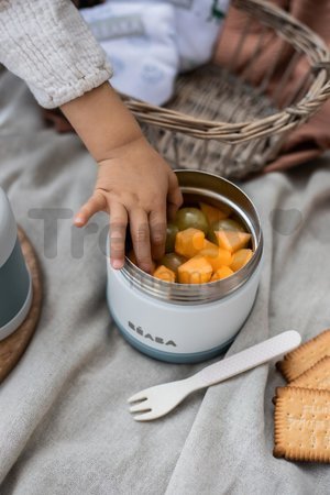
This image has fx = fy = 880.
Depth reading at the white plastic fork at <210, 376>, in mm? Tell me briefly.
That's 548 millimeters.

